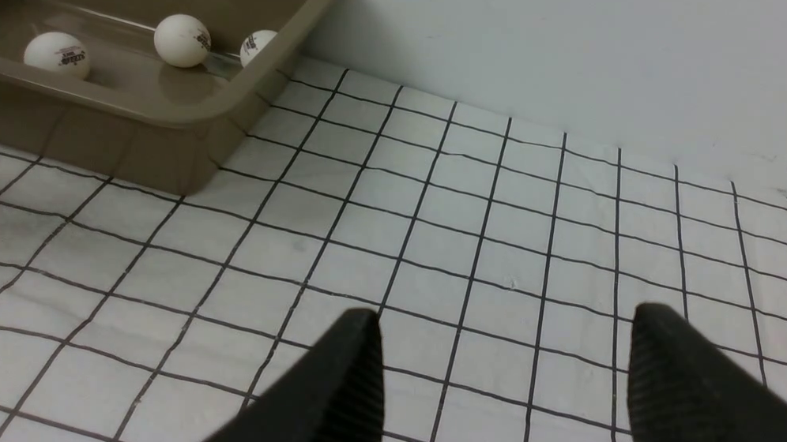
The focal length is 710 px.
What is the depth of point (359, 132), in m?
0.544
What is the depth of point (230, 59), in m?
0.573
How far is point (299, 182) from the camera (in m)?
0.490
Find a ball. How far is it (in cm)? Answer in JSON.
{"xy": [182, 43], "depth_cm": 53.1}
